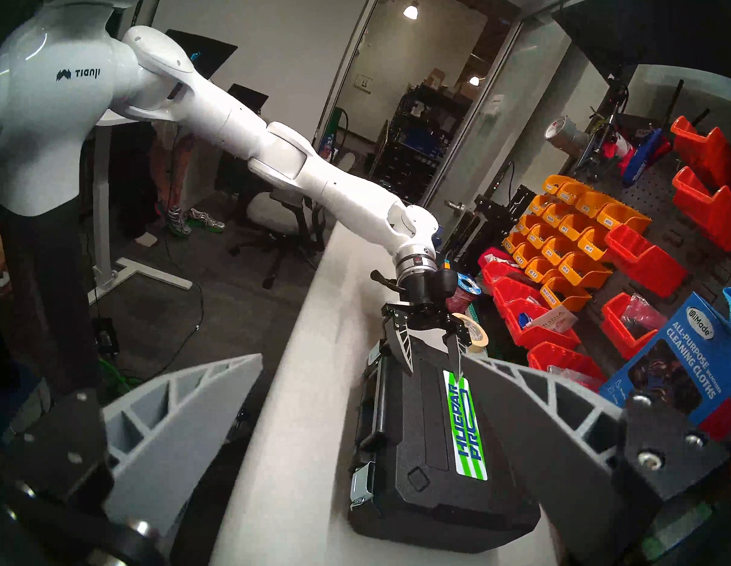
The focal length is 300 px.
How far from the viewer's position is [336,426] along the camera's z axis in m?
0.410

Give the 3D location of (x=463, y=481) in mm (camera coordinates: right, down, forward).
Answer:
(105, 213, 291)

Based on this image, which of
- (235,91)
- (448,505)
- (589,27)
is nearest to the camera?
(448,505)

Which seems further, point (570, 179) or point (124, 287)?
point (124, 287)

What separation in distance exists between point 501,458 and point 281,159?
60.0cm

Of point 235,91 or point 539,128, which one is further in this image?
point 235,91

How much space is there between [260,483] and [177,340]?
1286mm

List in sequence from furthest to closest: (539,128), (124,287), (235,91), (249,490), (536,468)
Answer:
(235,91), (124,287), (539,128), (249,490), (536,468)

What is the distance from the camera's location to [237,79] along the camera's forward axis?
2.076 meters

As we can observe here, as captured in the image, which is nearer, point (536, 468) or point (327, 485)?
point (536, 468)

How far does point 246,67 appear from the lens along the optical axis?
2.029m

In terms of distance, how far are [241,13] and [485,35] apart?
13.122ft

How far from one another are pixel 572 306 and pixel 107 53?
968mm

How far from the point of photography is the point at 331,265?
2.482 feet

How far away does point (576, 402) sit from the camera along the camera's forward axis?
67 mm

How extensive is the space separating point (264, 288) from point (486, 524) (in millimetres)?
1822

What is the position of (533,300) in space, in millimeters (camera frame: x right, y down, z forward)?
(447, 48, 752)

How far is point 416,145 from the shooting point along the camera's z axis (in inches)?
174.48

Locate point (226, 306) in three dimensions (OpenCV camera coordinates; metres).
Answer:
(-0.796, 0.135, 1.636)

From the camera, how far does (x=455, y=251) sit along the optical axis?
1.116 meters

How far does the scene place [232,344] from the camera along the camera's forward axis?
1450mm

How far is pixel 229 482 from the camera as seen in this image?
0.951 metres

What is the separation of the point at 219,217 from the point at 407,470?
2.512 metres
